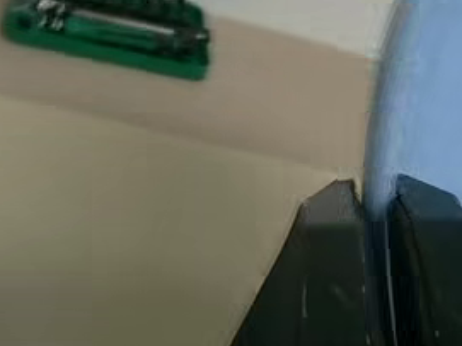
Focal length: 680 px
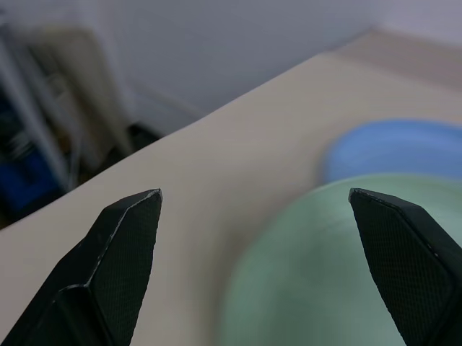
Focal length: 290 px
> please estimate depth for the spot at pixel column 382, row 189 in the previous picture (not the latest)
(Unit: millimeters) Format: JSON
{"value_mm": 91}
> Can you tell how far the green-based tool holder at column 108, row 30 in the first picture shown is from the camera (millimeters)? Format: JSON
{"value_mm": 552}
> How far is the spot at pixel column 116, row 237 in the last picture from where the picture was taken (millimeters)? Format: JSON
{"value_mm": 68}
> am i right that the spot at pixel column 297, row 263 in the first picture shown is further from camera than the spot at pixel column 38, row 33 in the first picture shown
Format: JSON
{"value": false}
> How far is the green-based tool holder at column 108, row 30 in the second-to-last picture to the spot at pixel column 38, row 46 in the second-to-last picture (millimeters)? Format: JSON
{"value_mm": 56}
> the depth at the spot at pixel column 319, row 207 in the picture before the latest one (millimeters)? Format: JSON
{"value_mm": 85}
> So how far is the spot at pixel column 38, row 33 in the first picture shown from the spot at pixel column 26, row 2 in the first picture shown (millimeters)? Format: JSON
{"value_mm": 31}
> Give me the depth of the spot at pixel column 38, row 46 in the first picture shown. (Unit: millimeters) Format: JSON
{"value_mm": 531}
